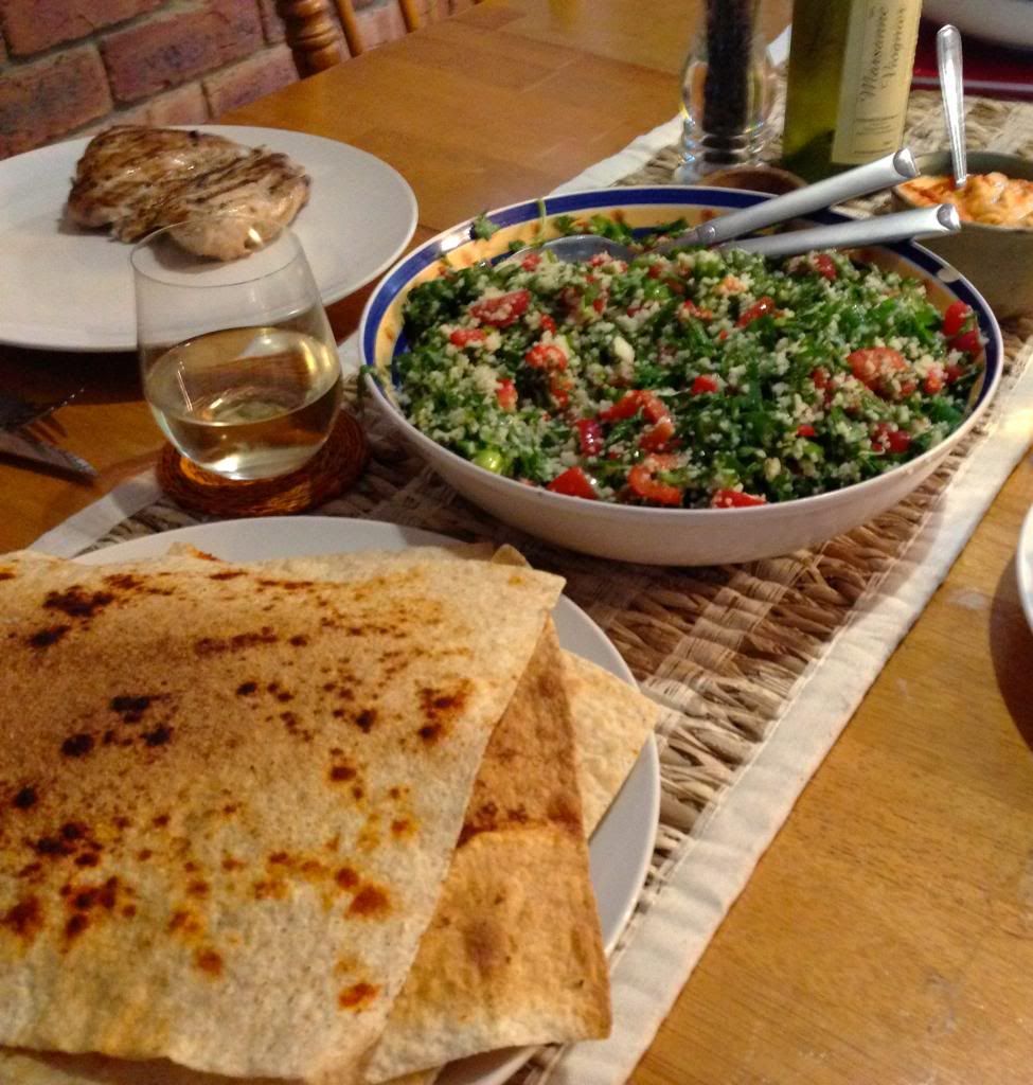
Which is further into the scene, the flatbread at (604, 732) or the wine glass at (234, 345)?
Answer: wine glass
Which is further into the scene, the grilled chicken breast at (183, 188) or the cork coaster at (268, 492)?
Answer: grilled chicken breast
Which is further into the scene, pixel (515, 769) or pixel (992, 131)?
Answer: pixel (992, 131)
